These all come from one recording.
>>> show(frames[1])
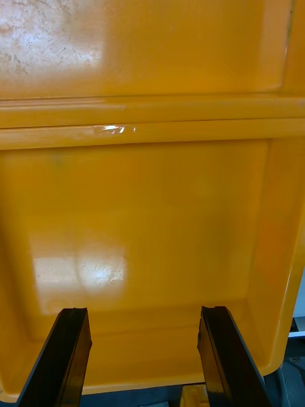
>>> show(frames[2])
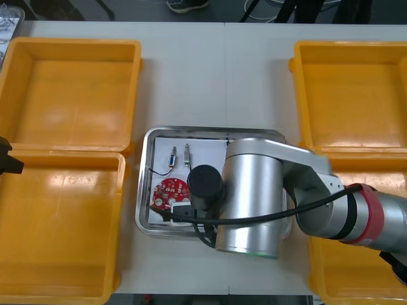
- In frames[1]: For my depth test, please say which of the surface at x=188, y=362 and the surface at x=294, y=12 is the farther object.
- The surface at x=188, y=362
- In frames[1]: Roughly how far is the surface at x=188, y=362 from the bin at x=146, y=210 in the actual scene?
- 201 mm
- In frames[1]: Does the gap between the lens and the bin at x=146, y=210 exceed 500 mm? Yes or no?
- No
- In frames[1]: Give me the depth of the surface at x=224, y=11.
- 219 mm
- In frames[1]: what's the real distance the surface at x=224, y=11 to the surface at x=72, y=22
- 134 mm
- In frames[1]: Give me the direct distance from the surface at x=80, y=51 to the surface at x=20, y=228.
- 192 mm
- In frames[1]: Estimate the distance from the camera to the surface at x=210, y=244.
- 306 mm
